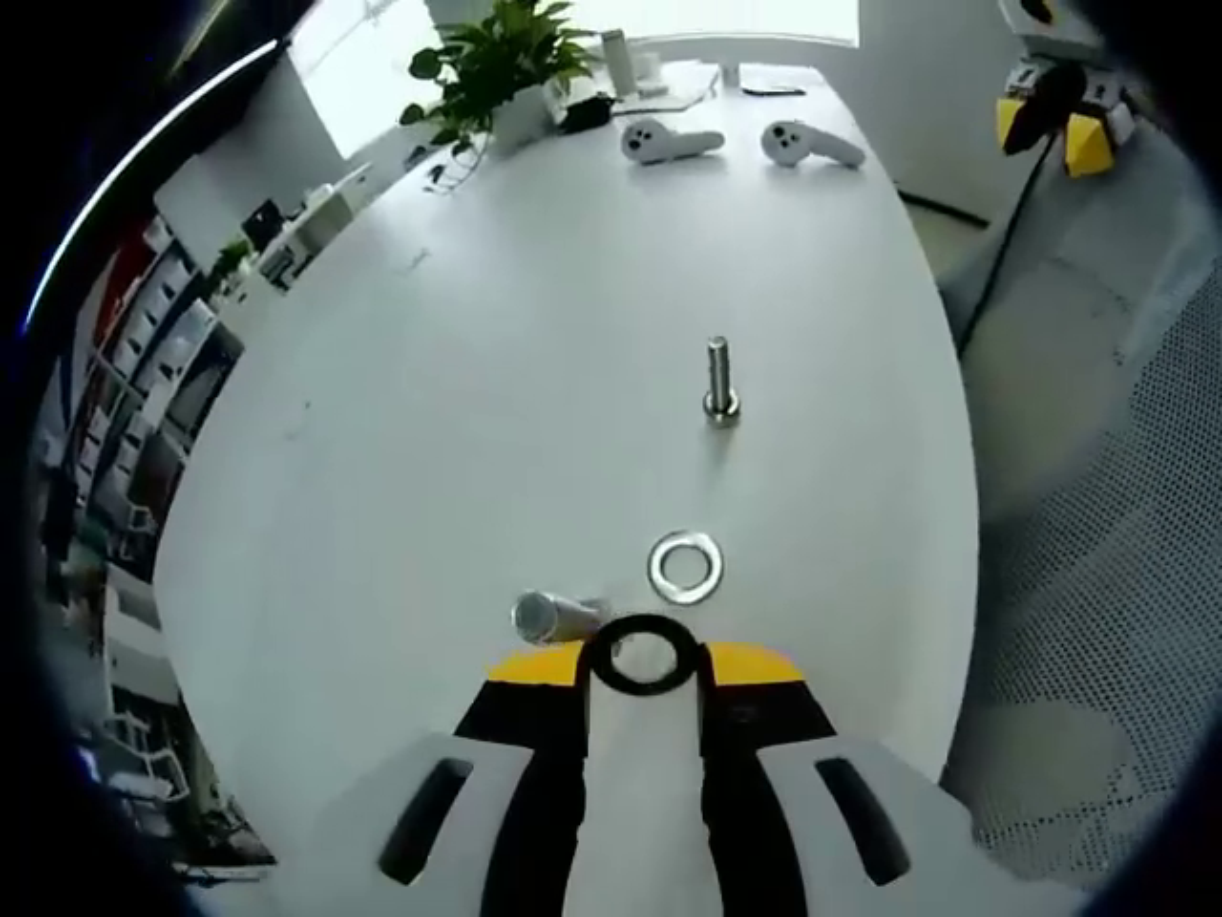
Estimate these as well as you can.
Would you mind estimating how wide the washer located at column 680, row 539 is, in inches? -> ~1.4 inches
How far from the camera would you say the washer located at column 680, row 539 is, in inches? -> ~7.9 inches
